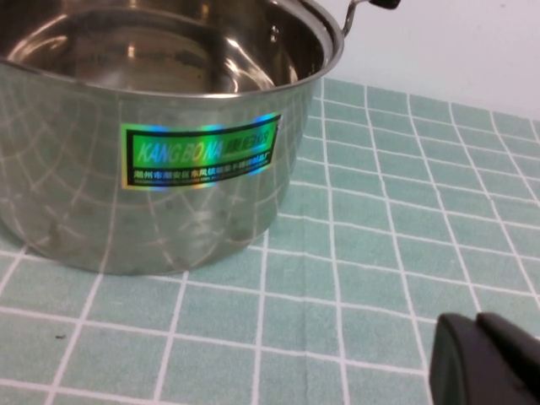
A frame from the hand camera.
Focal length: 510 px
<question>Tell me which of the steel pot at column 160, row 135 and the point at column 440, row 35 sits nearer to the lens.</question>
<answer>Going with the steel pot at column 160, row 135.</answer>
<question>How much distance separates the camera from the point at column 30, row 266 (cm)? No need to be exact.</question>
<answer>It's about 30 centimeters away.</answer>
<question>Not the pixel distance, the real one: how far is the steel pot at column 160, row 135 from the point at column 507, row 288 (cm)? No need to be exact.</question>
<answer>My estimate is 28 centimeters.</answer>
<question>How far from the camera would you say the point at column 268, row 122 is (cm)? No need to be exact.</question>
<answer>27 centimeters.</answer>
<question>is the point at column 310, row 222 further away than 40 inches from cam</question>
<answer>Nope</answer>
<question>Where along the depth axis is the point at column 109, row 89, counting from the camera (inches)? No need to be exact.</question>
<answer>Close to 9 inches.</answer>
